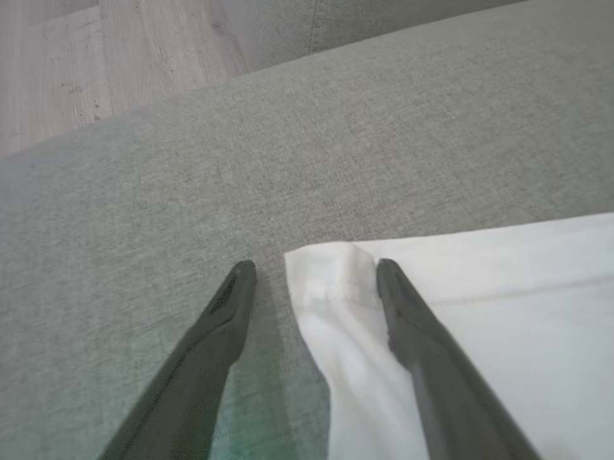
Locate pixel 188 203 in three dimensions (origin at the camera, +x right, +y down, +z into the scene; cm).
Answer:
(-4.8, -1.1, 12.8)

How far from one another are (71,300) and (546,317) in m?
0.167

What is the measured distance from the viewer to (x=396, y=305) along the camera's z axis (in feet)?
0.273

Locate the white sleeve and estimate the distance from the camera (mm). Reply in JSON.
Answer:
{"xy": [513, 306], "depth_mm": 99}

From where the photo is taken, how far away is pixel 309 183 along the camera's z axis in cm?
12.8

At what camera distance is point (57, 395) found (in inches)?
4.06

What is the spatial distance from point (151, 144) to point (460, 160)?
0.134 metres

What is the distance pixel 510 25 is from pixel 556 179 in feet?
0.330

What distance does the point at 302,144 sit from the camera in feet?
0.454

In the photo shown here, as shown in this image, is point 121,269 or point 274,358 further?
point 121,269

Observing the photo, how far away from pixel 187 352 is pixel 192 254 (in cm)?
5.5

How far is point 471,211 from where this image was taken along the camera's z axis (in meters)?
0.116

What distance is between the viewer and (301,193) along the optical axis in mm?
126

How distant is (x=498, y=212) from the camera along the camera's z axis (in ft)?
0.378

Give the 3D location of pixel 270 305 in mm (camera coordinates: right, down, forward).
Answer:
(-13, 26, 108)

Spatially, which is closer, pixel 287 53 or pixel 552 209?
pixel 552 209

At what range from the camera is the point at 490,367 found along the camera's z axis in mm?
88
